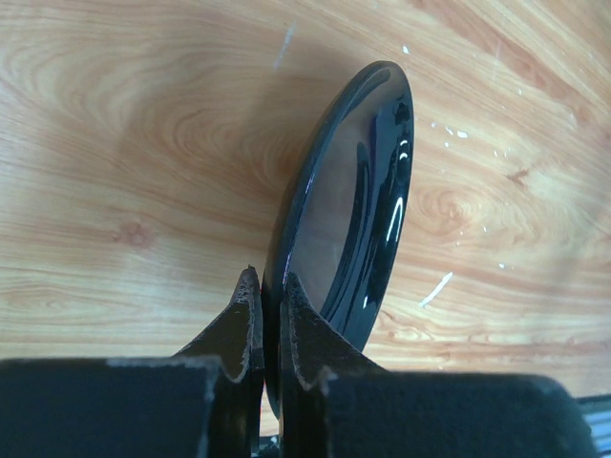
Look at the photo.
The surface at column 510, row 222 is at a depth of 31.6 centimeters.
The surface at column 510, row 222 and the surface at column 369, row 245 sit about 15.9 centimeters from each other.
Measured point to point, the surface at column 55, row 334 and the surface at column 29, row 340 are 1.0 centimeters apart.
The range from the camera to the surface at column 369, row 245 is 21.1 centimeters.
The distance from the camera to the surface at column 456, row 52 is 23.4 centimeters.
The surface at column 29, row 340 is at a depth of 16.0 centimeters.
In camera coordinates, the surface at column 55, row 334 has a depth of 16.5 centimeters.
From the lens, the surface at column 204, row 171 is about 17.8 centimeters away.
